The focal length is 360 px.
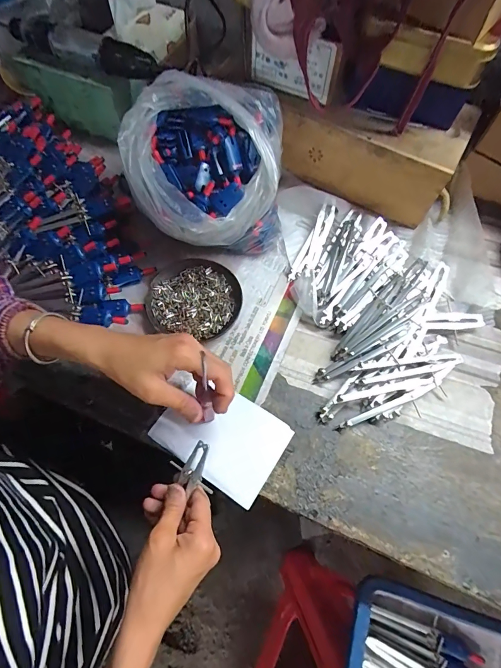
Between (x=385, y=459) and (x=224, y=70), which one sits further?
(x=224, y=70)

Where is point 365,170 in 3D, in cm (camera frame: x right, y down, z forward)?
(15.4, -22.1, 48.0)

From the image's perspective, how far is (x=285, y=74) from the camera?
1.509 ft

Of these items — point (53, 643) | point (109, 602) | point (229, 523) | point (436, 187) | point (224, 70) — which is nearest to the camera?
point (53, 643)

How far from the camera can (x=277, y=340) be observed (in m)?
0.447

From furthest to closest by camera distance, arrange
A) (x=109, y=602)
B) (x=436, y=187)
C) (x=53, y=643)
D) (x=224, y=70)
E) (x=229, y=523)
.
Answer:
(x=229, y=523)
(x=224, y=70)
(x=436, y=187)
(x=109, y=602)
(x=53, y=643)

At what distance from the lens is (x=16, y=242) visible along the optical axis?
42.3cm

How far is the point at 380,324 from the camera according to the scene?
42.4cm

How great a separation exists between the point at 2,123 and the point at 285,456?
24.38 inches

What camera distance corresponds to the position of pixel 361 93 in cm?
39.6

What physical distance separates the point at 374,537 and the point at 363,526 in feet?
0.047

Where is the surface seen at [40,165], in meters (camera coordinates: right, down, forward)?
(-0.284, -0.227, 0.481)

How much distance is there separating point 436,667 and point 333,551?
1.591 ft

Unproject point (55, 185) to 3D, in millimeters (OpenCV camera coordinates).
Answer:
(-260, -197, 474)

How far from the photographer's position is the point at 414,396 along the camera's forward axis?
39.6 cm

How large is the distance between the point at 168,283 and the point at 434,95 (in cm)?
37.8

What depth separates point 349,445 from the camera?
397 millimetres

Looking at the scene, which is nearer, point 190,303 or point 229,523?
point 190,303

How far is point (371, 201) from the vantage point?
0.514m

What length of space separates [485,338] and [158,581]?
44.9cm

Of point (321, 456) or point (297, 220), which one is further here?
point (297, 220)

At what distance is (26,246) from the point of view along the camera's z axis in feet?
1.381

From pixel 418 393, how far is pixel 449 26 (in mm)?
365
